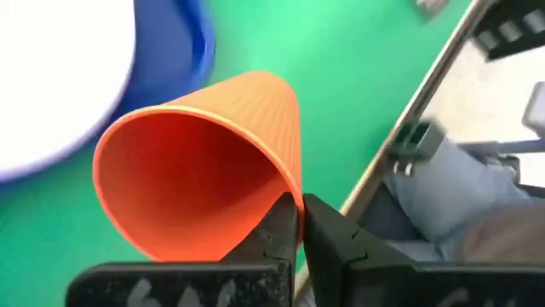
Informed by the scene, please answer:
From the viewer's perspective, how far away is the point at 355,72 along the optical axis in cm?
31.9

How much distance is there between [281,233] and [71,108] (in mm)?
243

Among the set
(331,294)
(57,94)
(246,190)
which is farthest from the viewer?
(57,94)

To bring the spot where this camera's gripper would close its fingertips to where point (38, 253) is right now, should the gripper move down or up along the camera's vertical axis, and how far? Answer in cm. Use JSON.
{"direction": "down", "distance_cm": 7.1}

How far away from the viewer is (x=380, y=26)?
0.327 metres

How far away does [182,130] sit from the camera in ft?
0.483

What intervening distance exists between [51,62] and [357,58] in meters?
0.298

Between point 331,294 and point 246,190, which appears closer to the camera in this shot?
point 331,294

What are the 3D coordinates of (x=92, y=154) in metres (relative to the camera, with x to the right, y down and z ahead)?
(-0.170, -0.001, 0.255)

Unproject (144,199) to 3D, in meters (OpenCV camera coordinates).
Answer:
(-0.059, 0.020, 0.125)

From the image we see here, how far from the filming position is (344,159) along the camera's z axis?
0.324 meters

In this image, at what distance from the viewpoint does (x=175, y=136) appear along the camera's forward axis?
0.469 ft

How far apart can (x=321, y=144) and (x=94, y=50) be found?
235 mm

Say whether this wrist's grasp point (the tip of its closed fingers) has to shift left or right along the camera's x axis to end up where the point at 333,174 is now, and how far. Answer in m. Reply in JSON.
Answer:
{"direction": "right", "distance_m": 0.058}

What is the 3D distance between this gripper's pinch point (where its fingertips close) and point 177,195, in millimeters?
70

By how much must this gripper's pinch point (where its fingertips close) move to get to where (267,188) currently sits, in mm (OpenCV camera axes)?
(-14, 1, 60)

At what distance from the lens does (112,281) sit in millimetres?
35

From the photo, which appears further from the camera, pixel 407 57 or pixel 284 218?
pixel 407 57

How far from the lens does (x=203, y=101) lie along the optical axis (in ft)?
0.324

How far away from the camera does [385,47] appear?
33.0 cm

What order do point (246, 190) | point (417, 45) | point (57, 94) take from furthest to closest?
point (417, 45) → point (57, 94) → point (246, 190)

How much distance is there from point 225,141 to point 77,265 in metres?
0.208

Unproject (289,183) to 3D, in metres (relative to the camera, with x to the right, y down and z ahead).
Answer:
(0.005, 0.009, 0.092)

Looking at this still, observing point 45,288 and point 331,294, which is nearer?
point 331,294

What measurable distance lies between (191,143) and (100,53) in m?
0.148

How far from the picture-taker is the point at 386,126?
13.24 inches

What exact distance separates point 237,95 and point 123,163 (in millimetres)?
55
